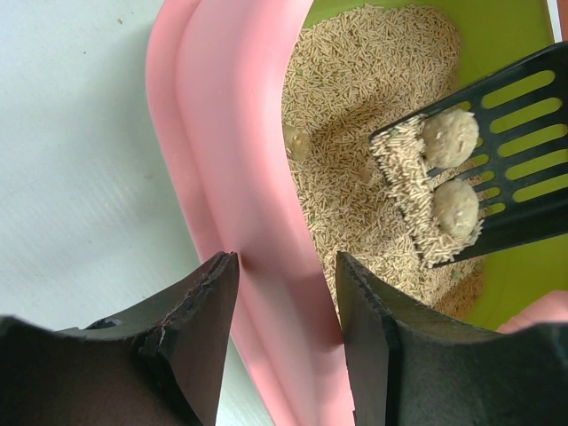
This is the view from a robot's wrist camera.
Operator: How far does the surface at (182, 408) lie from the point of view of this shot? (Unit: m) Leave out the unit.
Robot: 0.077
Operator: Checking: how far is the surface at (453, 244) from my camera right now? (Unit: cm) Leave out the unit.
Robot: 20.9
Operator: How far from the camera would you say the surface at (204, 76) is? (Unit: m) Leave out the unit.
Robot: 0.117
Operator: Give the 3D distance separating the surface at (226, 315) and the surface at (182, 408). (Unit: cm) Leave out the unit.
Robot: 5.1
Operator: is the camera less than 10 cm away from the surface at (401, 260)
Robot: no
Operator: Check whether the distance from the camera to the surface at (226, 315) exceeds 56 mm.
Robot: yes
